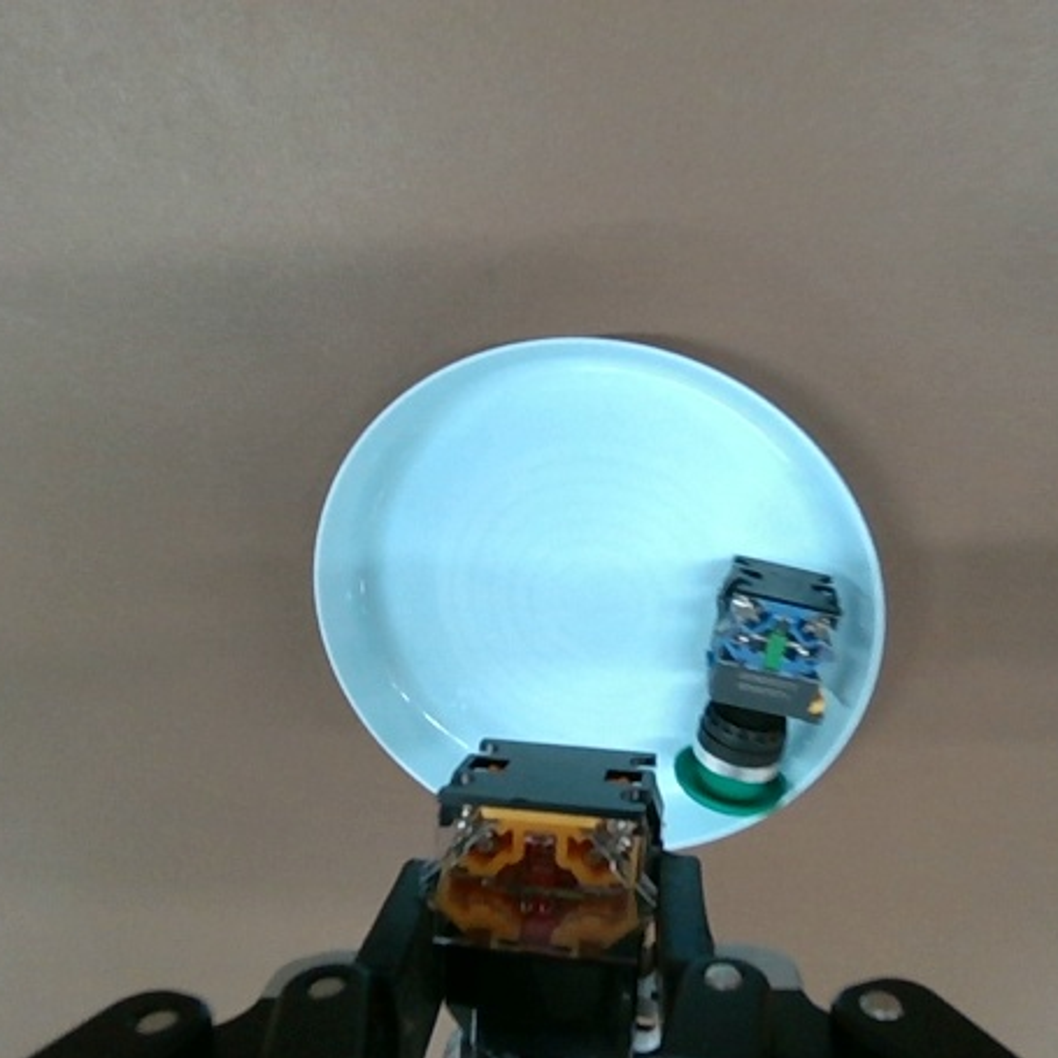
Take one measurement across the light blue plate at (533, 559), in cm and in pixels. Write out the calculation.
Real size ≈ 18.2 cm
Edges: (323, 516), (881, 649)
Size in the image = √((881 − 323)² + (649 − 516)²) = 574 px
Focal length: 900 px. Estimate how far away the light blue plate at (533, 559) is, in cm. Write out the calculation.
Depth = focal length × real size ÷ size in the image = 900 × 18.2 ÷ 574 = 28.5 cm
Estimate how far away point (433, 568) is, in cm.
30.9
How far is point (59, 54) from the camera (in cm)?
26.3
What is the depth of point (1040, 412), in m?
0.263
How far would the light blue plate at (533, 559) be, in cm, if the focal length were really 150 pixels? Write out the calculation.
Depth = focal length × real size ÷ size in the image = 150 × 18.2 ÷ 574 = 4.8 cm
